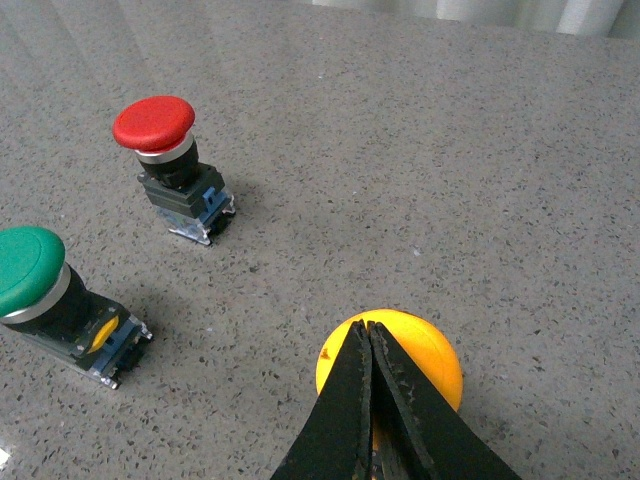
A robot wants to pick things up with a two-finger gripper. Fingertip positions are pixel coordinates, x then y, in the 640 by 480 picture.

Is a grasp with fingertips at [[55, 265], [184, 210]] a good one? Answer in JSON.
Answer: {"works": false, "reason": "misses"}

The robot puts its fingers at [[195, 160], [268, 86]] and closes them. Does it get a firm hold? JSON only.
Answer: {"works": false, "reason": "finger_hits_object"}

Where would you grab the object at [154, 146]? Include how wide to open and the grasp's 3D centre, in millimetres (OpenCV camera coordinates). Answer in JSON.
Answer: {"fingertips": [[118, 187], [227, 145]], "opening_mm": 62, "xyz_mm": [-79, -43, 215]}

